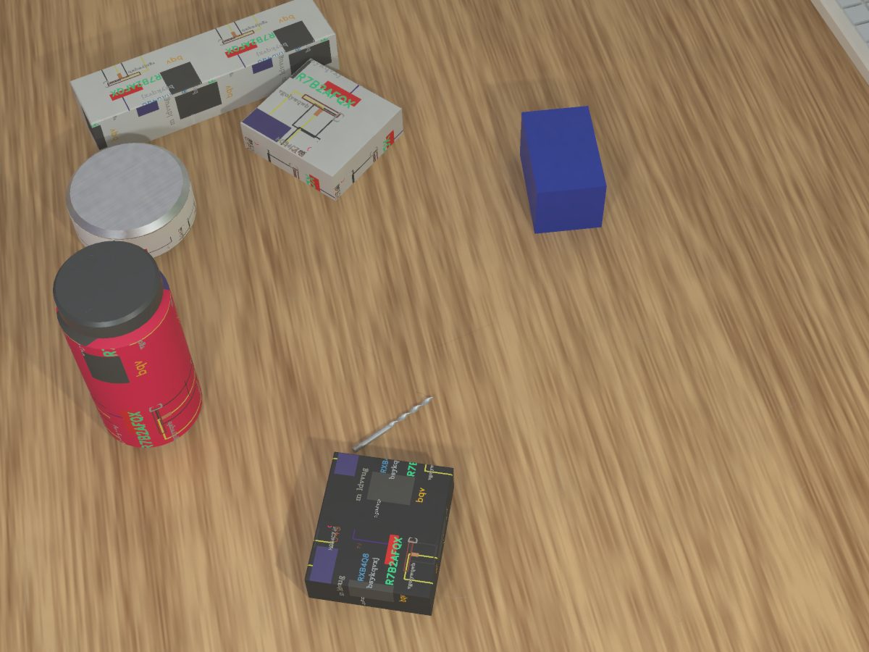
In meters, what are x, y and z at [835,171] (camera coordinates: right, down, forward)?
(0.285, -0.110, 0.982)

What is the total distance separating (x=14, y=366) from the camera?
0.906 m

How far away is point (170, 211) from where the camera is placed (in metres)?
0.931

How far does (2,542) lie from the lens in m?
0.835

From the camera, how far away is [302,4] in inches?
40.71

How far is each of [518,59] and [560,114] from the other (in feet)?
0.361

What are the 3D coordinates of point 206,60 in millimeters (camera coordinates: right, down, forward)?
(-166, -193, 1004)

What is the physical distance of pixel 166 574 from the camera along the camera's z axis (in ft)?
2.696

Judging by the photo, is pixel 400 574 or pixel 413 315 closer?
pixel 400 574

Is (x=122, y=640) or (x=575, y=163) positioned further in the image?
(x=575, y=163)

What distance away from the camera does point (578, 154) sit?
3.077 feet

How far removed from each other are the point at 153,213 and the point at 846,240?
1.550 feet

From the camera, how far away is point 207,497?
2.787 feet

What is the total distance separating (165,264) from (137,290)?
7.32 inches

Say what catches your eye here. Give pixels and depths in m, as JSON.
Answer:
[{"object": "box", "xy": [381, 533], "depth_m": 0.803}, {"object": "can", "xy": [132, 198], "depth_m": 0.938}]

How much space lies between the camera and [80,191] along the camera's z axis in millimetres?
942

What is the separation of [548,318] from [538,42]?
256 millimetres

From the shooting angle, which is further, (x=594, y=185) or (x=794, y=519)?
(x=594, y=185)
